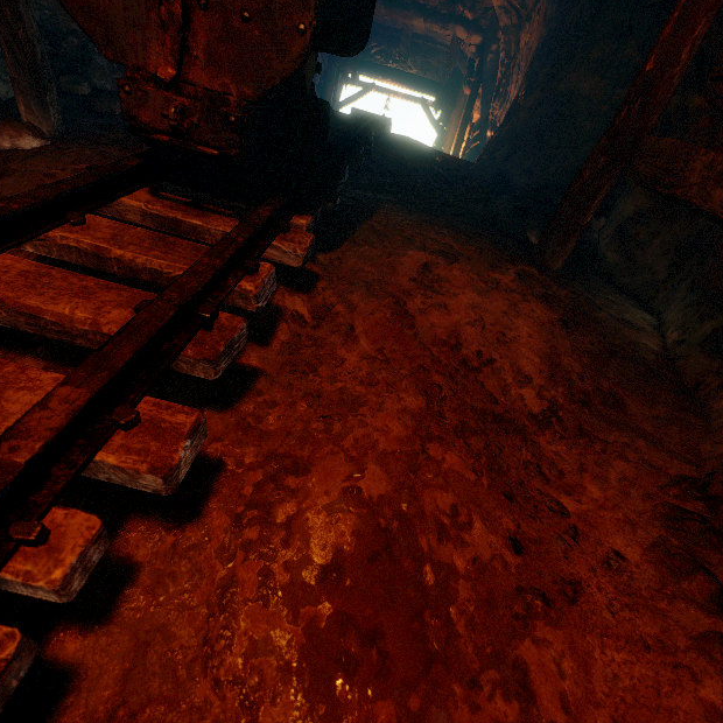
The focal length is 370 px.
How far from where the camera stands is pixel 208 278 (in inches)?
48.3

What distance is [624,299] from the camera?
3.14 m

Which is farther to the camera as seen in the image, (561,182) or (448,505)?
(561,182)

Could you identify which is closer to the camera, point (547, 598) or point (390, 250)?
point (547, 598)

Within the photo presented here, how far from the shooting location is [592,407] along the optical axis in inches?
70.6

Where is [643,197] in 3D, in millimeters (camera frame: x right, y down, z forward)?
(2395, -1395, 3184)

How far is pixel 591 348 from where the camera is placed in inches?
85.3

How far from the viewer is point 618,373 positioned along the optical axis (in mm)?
2064

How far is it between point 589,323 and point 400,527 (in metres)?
1.99

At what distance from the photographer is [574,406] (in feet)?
5.85

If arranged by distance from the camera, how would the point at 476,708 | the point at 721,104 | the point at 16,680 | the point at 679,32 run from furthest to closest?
the point at 721,104, the point at 679,32, the point at 476,708, the point at 16,680

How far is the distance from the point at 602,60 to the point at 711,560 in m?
5.36

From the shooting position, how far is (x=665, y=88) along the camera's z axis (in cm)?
220

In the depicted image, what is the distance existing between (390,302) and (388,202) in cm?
191

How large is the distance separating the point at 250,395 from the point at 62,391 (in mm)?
644

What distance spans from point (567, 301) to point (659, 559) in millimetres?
1700

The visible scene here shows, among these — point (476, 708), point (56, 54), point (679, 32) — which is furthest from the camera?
point (56, 54)

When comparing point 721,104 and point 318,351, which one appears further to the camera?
point 721,104

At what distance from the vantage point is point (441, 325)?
6.41 feet

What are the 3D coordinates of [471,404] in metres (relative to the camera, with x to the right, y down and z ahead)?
(0.48, 0.18, 1.62)

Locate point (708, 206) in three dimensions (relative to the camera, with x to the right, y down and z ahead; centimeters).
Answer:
(160, -71, 172)

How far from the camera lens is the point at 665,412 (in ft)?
5.73

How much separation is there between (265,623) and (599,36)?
6.25 m
